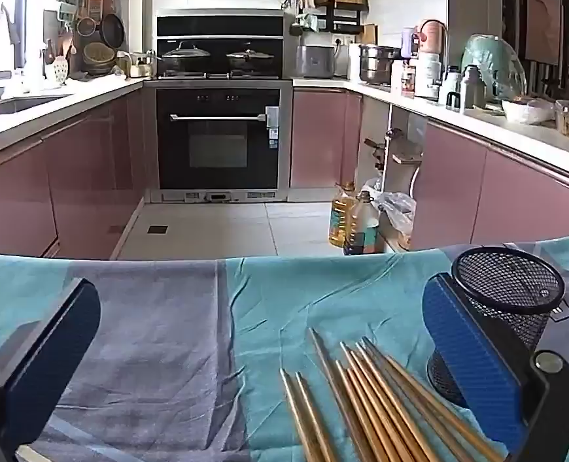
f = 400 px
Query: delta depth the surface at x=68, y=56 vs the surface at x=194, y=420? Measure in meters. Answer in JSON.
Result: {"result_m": 1.65}
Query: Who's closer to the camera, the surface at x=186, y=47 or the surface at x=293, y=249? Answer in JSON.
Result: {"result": "surface at x=293, y=249"}
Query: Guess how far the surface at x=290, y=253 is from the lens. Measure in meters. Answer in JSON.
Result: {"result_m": 1.90}
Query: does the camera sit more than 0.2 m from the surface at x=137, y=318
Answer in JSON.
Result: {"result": true}
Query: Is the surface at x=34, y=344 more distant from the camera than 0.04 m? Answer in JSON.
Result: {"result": true}
